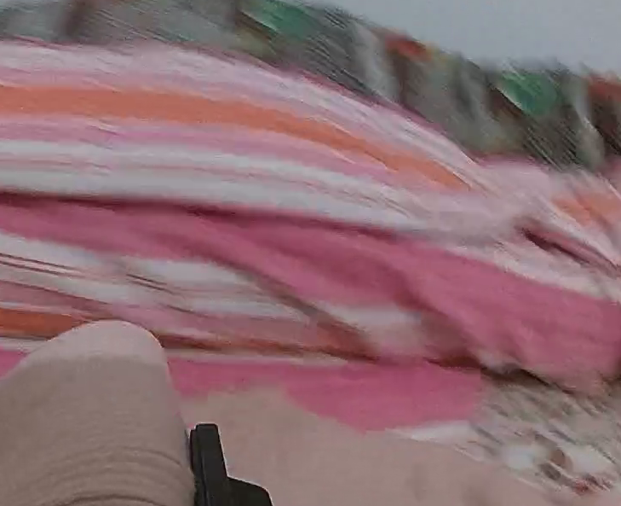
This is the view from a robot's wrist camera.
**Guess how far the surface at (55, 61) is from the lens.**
It's about 317 millimetres away.

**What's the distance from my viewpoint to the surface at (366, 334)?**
364 millimetres, roughly.

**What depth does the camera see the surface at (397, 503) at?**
Around 312 millimetres.

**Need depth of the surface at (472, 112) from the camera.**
The surface at (472, 112) sits about 524 millimetres away.

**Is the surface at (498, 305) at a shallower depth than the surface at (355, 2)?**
yes

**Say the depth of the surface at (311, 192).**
330 millimetres from the camera.

